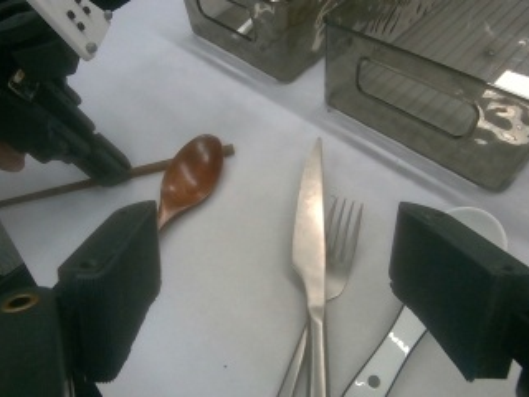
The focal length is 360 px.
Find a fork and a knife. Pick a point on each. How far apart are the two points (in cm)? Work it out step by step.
Fork: at (341, 243), depth ~ 23.7 cm
Knife: at (309, 240), depth ~ 22.6 cm
Offset in the image plane ~ 2.3 cm
Depth offset = 23.7 - 22.6 = 1.1 cm
Straight-line distance = sqrt(offset in the image plane**2 + depth offset**2) = sqrt(2.3**2 + 1.1**2) = 2.5 cm
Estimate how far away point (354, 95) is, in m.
0.271
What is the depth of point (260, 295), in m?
0.229
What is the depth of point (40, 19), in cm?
18.8
